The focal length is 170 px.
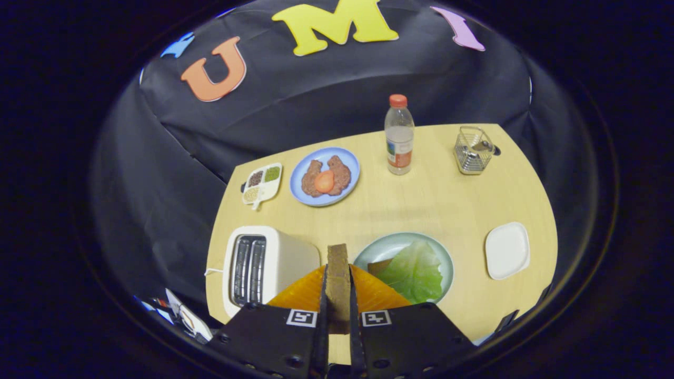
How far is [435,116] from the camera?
57.9cm

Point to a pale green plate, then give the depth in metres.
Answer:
(384, 247), 0.319 metres

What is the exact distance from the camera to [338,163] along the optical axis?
47.7 centimetres

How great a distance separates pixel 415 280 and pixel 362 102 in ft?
2.122

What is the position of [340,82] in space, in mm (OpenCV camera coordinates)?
(-6, -444, 473)

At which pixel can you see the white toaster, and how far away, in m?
[263,266], 0.210 m

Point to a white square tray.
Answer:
[507,250]

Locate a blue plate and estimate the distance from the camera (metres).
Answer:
[325, 176], 0.448 metres

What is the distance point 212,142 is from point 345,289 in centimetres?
90.7

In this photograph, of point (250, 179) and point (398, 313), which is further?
point (250, 179)

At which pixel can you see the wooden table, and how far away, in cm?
[437, 200], 36.3 cm

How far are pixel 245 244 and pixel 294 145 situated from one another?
0.585 meters

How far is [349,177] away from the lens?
0.439 meters

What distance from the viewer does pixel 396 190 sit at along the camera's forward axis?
409 millimetres

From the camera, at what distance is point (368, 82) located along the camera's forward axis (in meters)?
0.471

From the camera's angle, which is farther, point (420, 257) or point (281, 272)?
point (420, 257)

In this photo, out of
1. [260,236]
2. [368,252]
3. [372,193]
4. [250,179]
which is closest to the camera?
[260,236]

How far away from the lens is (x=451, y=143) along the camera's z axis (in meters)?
0.453

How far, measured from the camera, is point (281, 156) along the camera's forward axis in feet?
2.032

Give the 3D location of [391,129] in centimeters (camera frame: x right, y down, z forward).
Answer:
(9.8, -14.3, 30.5)

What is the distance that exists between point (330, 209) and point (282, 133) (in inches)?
18.32

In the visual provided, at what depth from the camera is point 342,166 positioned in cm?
46.8

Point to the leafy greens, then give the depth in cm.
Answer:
(416, 271), 24.8 cm
